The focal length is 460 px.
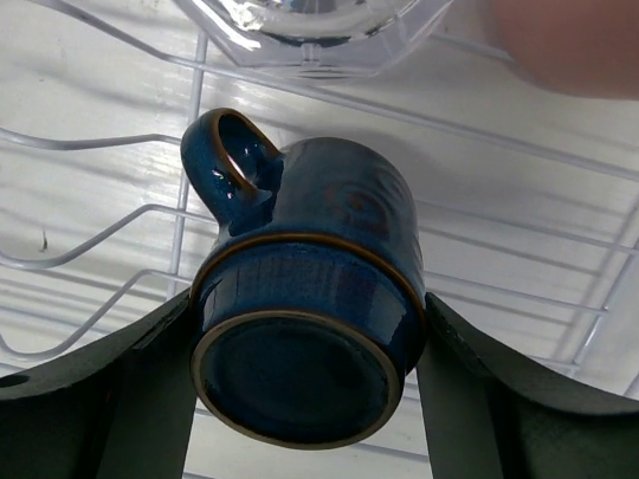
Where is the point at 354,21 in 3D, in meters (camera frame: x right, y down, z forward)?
(0.006, -0.039, 0.083)

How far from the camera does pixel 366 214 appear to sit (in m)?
0.119

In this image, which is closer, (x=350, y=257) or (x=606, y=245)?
(x=350, y=257)

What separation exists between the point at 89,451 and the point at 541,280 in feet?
0.679

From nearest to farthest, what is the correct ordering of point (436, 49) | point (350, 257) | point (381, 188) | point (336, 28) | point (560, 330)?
point (336, 28) < point (350, 257) < point (381, 188) < point (436, 49) < point (560, 330)

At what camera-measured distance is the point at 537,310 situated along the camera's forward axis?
8.99 inches

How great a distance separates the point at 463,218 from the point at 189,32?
141mm

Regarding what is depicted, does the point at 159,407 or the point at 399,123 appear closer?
the point at 159,407

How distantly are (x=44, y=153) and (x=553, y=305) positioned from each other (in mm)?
253

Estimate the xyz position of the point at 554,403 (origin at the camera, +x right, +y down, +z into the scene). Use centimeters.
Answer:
(3.2, 2.2, 6.1)

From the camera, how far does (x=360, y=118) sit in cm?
19.6

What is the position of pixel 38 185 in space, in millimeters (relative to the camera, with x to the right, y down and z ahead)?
(-132, -26, 219)

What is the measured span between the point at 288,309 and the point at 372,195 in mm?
46

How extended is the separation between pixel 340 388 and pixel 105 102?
0.163m

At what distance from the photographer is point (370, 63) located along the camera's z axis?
86mm

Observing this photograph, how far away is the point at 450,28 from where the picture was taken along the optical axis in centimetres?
18.0

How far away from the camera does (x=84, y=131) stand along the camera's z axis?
0.680 feet

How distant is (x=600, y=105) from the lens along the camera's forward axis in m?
0.187

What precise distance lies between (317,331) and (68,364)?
1.92 inches

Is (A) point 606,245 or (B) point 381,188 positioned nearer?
(B) point 381,188

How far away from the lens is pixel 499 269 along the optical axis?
22.1cm

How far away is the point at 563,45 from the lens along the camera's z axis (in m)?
0.129

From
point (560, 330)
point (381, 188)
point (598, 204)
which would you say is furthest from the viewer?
point (560, 330)
